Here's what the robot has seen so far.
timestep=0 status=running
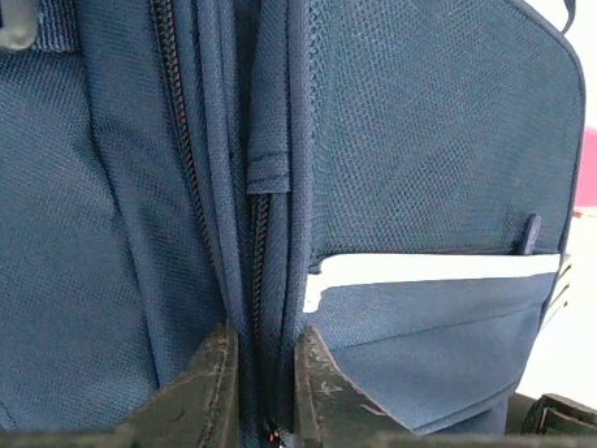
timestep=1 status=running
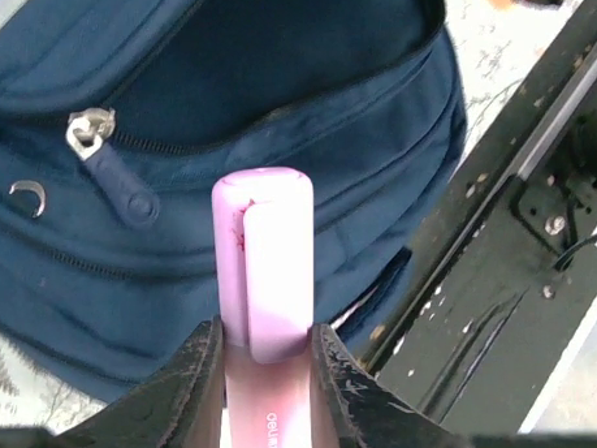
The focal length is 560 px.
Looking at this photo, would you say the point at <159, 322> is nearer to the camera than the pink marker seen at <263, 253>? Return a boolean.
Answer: False
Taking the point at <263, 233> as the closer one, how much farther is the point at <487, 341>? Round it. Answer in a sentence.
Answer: Measured from the camera, the point at <487, 341> sits behind the point at <263, 233> by 30 cm.
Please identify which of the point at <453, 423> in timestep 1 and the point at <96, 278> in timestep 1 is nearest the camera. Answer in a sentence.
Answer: Between the point at <453, 423> in timestep 1 and the point at <96, 278> in timestep 1, the one that comes first in depth is the point at <96, 278> in timestep 1.
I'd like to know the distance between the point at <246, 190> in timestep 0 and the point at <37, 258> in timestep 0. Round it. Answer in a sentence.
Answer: The segment joining the point at <246, 190> in timestep 0 and the point at <37, 258> in timestep 0 has a length of 6 cm.
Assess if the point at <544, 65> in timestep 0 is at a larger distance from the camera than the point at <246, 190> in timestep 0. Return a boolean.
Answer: True
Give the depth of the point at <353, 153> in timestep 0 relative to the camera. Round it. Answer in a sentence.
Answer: The estimated depth of the point at <353, 153> in timestep 0 from the camera is 16 cm.
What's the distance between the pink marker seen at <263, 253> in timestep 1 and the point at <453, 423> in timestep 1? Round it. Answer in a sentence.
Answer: Measured point to point, the pink marker seen at <263, 253> in timestep 1 and the point at <453, 423> in timestep 1 are 33 cm apart.
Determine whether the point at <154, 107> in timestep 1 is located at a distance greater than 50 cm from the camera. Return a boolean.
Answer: False
